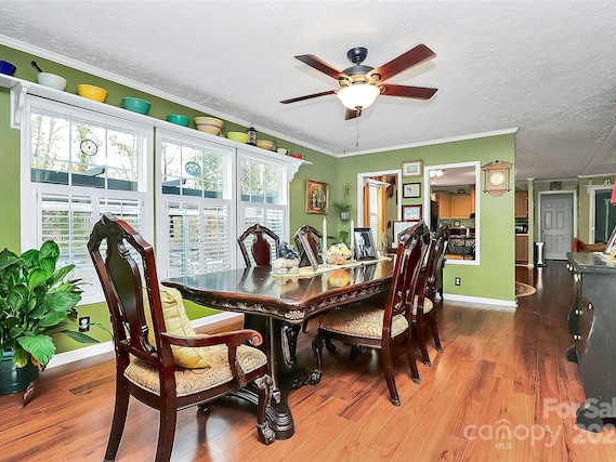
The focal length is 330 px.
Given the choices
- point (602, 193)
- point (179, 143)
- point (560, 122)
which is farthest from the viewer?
point (602, 193)

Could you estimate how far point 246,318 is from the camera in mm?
2249

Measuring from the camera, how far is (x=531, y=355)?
9.27 feet

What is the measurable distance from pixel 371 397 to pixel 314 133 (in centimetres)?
372

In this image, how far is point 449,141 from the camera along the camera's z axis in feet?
16.5

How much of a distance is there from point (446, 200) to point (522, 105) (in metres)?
5.90

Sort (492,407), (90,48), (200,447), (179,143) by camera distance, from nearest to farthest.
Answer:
(200,447), (492,407), (90,48), (179,143)

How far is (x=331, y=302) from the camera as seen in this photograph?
1.79m

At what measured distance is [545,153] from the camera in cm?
596

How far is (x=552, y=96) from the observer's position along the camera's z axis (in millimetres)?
3385

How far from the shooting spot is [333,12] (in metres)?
2.08

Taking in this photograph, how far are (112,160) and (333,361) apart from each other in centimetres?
264

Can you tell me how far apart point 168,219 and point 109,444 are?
2255 mm

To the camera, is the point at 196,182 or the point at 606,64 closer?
the point at 606,64

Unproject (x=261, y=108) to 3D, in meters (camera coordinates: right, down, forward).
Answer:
(-0.54, -1.41, 3.84)

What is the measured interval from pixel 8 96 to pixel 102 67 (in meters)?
0.74

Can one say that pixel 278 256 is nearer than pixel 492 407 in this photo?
No

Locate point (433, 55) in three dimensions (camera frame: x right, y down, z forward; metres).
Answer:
(0.71, -1.00, 1.90)

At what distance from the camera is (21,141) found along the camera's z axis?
2484mm

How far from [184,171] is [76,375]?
2.12 metres

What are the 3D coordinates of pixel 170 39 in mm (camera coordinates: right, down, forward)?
(-996, -1388, 2422)

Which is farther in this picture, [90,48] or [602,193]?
[602,193]

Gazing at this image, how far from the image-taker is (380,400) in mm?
2099
